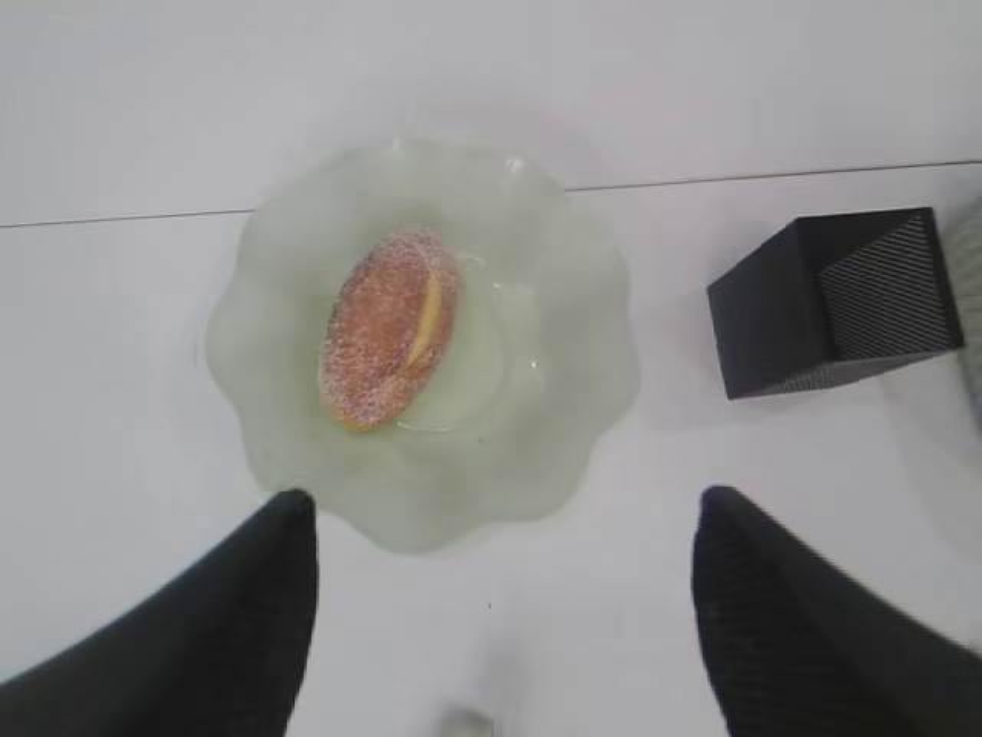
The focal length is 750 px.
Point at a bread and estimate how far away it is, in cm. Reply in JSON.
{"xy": [387, 326], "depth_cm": 38.1}
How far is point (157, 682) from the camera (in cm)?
6.9
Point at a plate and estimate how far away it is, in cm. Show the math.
Position in the image: (568, 340)
Edges: (239, 248), (609, 429)
Span in pixels = sqrt((609 - 239)**2 + (429 - 248)**2) = 412 px
Real span ~ 21.5 cm
Depth = focal length * real span / span in pixels = 750 * 21.5 / 412 = 39.1 cm
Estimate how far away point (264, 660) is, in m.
0.097
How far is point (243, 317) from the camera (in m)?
0.388
